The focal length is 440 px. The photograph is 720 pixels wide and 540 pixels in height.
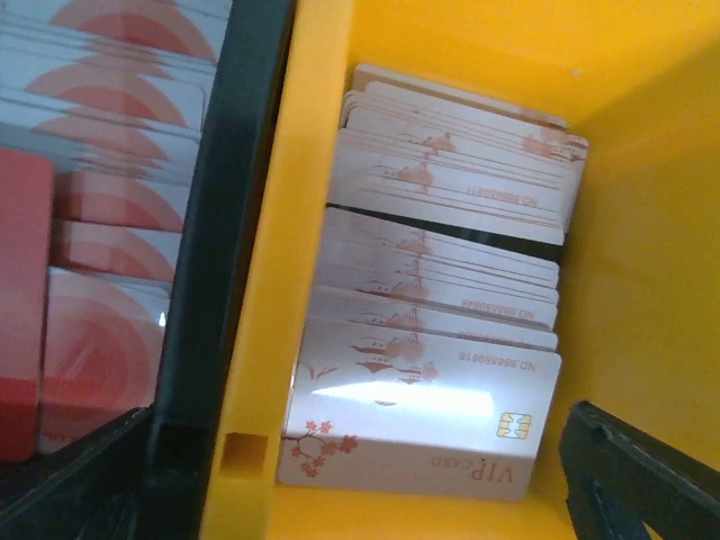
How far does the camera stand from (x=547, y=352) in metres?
0.15

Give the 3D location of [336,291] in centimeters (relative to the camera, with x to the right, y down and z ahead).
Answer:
(-0.7, 0.5, 13.6)

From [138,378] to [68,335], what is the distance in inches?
0.93

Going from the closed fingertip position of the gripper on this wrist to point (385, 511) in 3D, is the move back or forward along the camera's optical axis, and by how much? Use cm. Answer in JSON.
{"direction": "forward", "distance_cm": 3.8}

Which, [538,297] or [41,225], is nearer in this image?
[41,225]

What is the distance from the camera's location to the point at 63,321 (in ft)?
0.42

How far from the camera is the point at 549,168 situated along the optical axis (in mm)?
155

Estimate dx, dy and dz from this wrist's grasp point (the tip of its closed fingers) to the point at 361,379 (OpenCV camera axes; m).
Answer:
(0.000, -0.002, 0.041)

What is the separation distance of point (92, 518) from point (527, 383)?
0.408 feet

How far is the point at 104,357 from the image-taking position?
0.424 feet

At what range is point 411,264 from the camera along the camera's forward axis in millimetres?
143

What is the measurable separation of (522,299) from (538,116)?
0.226ft

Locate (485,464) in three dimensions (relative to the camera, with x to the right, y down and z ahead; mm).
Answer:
(42, 62, 145)

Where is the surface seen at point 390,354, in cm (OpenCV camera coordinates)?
(1.0, 2.5, 13.8)

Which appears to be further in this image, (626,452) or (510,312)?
(510,312)

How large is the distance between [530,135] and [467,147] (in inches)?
0.97

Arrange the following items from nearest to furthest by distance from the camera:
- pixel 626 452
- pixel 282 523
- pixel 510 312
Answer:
pixel 626 452, pixel 282 523, pixel 510 312

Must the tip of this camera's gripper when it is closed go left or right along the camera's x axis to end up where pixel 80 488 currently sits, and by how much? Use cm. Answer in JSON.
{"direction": "left", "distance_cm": 4.5}

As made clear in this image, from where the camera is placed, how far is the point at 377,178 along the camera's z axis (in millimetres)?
143

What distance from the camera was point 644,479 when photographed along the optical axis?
0.07m

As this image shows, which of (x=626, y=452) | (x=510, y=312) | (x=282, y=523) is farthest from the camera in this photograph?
(x=510, y=312)

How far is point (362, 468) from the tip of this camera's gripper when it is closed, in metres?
0.05

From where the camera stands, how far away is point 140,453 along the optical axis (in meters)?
0.09

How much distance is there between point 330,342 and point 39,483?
0.08 meters

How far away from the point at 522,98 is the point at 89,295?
0.516ft

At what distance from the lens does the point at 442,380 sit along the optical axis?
141mm

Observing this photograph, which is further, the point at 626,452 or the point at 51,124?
the point at 51,124
